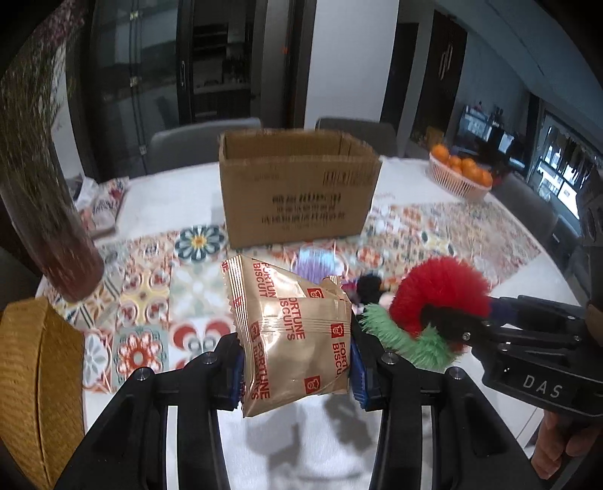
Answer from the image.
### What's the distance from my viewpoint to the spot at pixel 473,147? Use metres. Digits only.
2.668

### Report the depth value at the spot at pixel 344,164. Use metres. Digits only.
0.298

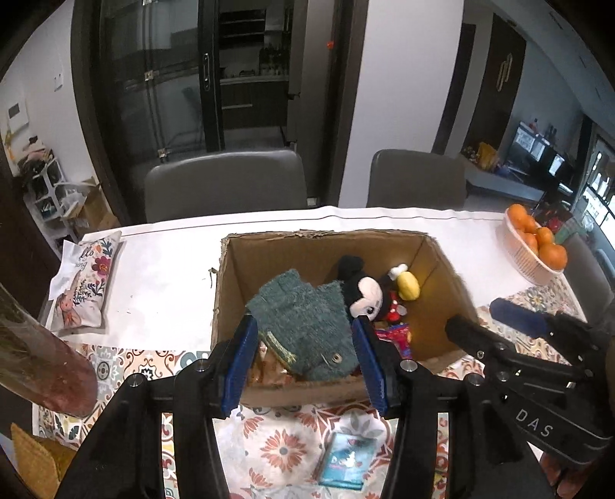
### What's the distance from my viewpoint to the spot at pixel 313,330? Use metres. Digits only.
0.215

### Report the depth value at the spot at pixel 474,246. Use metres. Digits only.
0.480

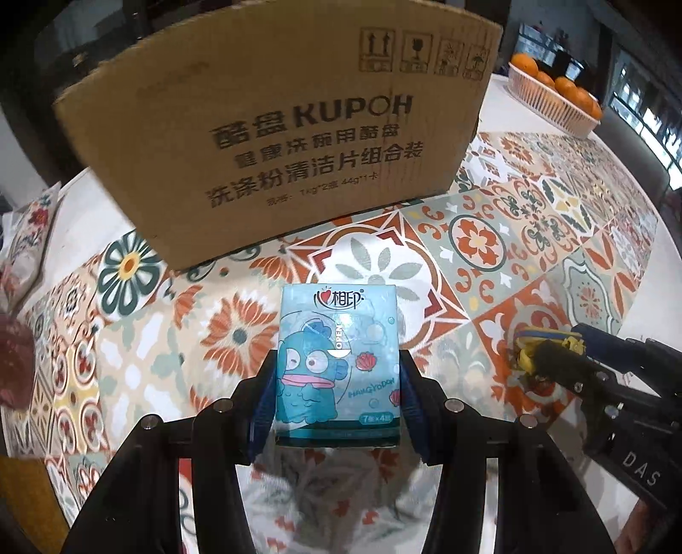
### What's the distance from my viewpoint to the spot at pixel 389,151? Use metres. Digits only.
0.141

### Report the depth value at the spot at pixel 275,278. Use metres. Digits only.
0.169

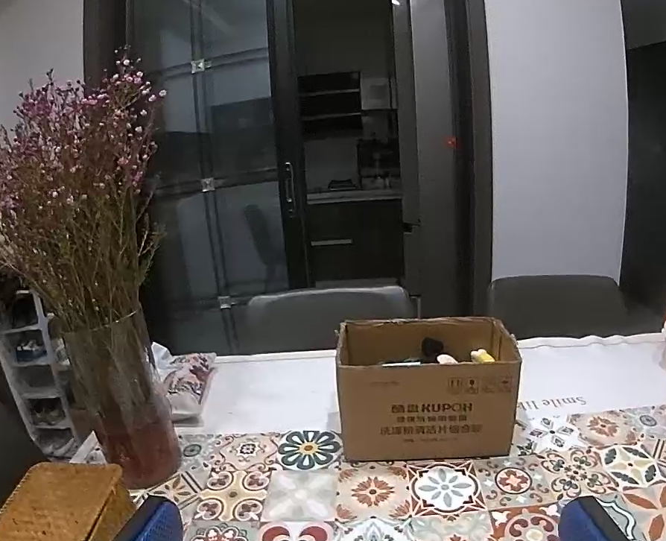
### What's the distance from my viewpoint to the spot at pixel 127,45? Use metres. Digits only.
1.672

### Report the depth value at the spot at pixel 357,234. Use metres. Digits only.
3.670

